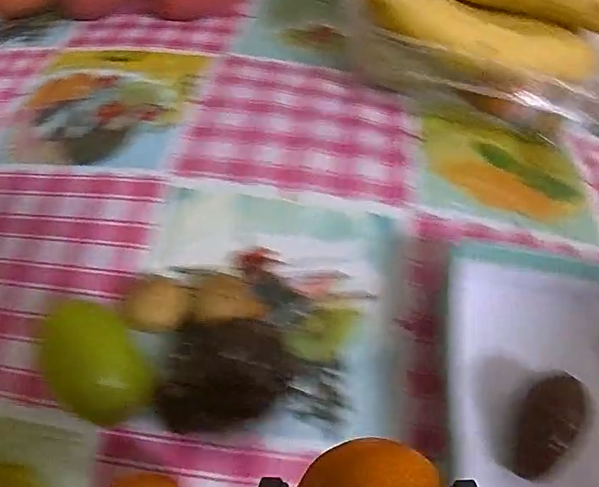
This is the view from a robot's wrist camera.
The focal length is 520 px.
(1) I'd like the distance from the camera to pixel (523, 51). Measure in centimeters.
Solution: roughly 27.8 cm
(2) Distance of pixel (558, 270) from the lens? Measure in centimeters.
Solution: roughly 22.5 cm
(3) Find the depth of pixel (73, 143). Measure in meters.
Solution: roughly 0.274 m
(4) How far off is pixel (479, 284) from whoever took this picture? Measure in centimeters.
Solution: roughly 23.3 cm
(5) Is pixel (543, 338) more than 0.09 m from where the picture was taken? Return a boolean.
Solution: true
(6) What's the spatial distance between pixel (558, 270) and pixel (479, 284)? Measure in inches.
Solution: roughly 1.6 in
